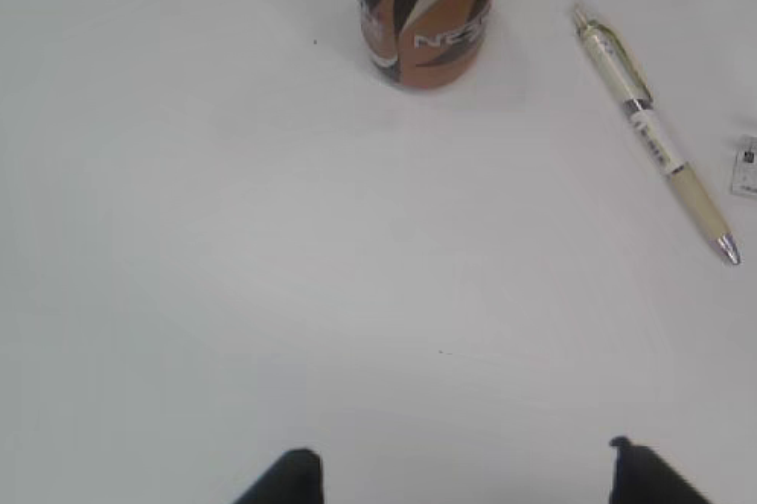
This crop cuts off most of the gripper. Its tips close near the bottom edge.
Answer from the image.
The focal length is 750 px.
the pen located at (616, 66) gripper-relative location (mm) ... right by 74 / up by 50 / forward by 282
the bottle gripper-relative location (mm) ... left by 15 / up by 75 / forward by 204
